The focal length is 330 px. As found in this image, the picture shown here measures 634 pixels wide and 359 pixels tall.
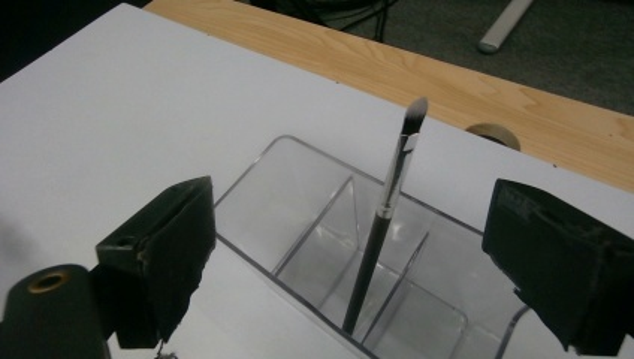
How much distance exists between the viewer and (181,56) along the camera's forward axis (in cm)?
39.7

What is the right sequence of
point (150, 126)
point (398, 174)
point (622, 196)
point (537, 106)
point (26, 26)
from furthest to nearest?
point (26, 26) → point (150, 126) → point (537, 106) → point (622, 196) → point (398, 174)

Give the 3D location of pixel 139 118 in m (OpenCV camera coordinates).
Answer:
(-0.189, -0.065, 0.347)

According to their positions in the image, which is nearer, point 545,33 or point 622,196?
point 622,196

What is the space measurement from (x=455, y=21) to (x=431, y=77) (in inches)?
50.78

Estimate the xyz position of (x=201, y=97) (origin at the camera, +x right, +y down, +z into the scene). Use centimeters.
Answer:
(-12.4, -8.8, 35.0)

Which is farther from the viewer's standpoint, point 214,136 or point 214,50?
point 214,50

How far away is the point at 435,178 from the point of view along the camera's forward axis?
10.09 inches

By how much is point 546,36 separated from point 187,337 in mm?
1586

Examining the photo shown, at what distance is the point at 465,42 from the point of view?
1.319m

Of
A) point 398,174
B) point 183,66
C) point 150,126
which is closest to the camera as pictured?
point 398,174

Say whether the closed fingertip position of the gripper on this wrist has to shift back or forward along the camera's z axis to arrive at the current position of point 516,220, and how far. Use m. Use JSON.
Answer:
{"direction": "back", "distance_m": 0.033}

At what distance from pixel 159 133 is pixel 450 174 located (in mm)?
279

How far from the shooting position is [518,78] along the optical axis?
1.180 m

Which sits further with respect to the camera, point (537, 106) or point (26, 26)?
point (26, 26)

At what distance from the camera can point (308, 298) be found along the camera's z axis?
22.0cm

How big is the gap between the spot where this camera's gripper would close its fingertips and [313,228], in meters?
0.135

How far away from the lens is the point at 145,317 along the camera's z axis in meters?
0.064

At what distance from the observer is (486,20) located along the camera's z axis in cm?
137.0

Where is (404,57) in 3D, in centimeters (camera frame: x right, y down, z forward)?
(10.0, -13.9, 37.0)

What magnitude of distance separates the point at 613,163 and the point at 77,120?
523 mm

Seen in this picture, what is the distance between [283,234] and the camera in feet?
0.794

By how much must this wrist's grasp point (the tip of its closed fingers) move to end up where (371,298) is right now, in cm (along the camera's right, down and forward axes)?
(2.8, 7.3, 10.3)

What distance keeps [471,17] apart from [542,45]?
0.312m

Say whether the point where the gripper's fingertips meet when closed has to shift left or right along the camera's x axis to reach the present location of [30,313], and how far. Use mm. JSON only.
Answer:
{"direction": "left", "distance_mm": 54}

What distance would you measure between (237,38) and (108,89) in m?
0.171

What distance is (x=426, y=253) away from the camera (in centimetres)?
17.2
